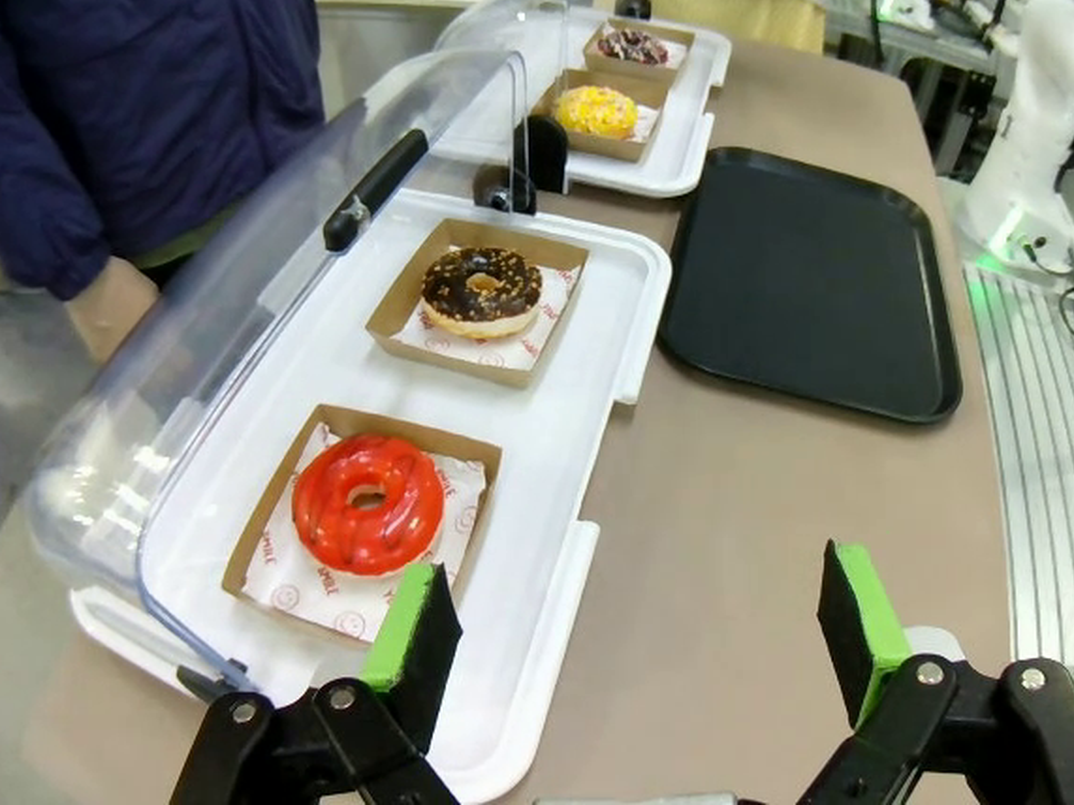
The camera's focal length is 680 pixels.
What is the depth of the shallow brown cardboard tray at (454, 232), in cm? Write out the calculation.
Actual size ≈ 13.7 cm
Edge pixels: (397, 277), (564, 321)
Size in pixels = sqrt((564 - 397)^2 + (321 - 277)^2) = 173 px
Distance = focal length * actual size / size in pixels = 680 * 13.7 / 173 = 53.8 cm
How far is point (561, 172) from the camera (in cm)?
62.8
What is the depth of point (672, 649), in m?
0.372
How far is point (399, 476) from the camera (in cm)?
38.7
